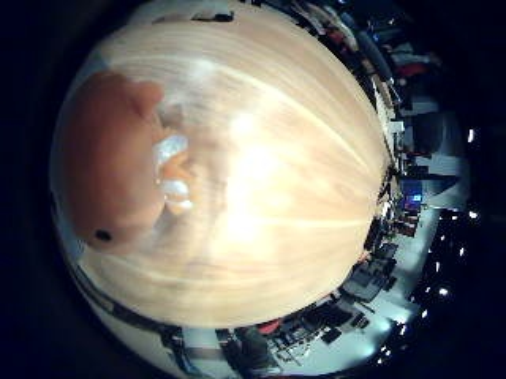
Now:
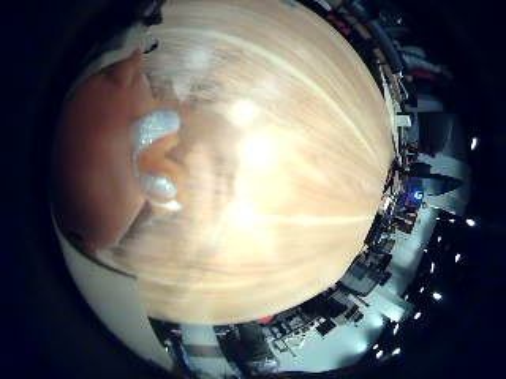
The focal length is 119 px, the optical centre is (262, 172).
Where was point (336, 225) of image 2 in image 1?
[330, 228]
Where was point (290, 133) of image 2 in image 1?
[281, 149]
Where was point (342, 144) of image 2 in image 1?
[330, 155]
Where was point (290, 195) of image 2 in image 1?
[284, 201]
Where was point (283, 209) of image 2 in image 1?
[279, 213]
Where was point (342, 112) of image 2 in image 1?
[329, 127]
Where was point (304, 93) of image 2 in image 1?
[293, 115]
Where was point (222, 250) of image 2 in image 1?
[226, 250]
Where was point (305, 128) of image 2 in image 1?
[295, 144]
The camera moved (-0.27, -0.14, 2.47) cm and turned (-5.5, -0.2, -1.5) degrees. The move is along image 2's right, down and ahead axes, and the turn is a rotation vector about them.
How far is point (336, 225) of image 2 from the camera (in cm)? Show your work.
In image 1: (330, 228)
Lens distortion: too large to triangulate
Depth by eye ≈ 18.1 cm
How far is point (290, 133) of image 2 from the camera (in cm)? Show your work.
In image 1: (281, 149)
Lens distortion: small
Without the rotation = (281, 149) rotated by (5.5, 0.2, 1.5) degrees = (283, 137)
Parallax in x = 283 - 290 = -7 px, too small to triangulate
Depth by eye ≈ 11.3 cm
